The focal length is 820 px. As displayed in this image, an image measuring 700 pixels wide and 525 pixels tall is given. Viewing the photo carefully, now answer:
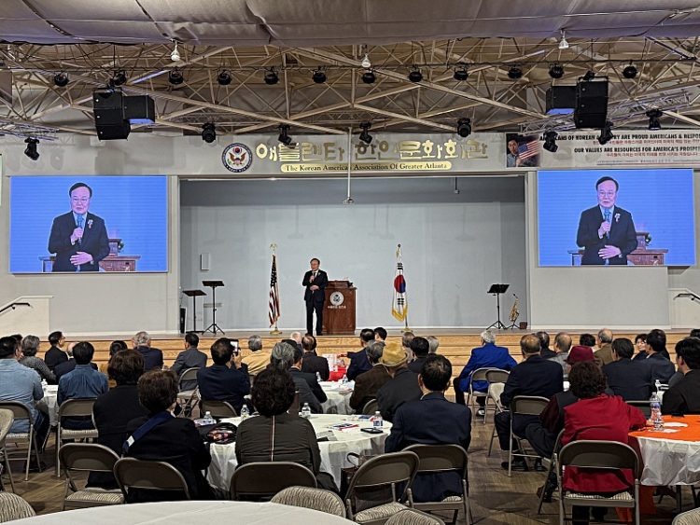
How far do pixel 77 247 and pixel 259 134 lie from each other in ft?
14.5

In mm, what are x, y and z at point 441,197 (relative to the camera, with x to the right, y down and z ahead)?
(2246, -1596, 19969)

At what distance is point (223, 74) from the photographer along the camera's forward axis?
13359 millimetres

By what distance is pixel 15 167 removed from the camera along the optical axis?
55.5ft

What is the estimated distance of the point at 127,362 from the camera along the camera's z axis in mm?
5844

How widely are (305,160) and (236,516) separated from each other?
1464 cm

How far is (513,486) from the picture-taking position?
7.40 m

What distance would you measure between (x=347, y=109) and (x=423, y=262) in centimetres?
485

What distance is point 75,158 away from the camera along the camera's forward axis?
55.7 feet

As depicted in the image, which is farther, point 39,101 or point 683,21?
point 39,101

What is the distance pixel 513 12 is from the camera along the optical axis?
4.26 m

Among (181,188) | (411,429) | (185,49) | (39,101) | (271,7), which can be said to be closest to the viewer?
(271,7)

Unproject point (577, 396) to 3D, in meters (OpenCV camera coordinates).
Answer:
(1.52, 0.90, 5.46)

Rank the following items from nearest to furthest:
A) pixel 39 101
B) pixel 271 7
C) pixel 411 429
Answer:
pixel 271 7 < pixel 411 429 < pixel 39 101

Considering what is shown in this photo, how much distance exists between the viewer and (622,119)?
15.8 meters

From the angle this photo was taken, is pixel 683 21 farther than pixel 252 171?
No

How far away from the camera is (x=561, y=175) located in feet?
55.5

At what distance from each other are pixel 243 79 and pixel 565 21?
42.8ft

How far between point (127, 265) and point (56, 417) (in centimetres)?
880

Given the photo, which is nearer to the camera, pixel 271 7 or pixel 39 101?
pixel 271 7

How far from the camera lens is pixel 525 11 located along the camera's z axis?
4.24 meters

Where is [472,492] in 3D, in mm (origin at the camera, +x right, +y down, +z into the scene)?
(1072, 2013, 7137)

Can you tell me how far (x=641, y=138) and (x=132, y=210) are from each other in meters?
10.6
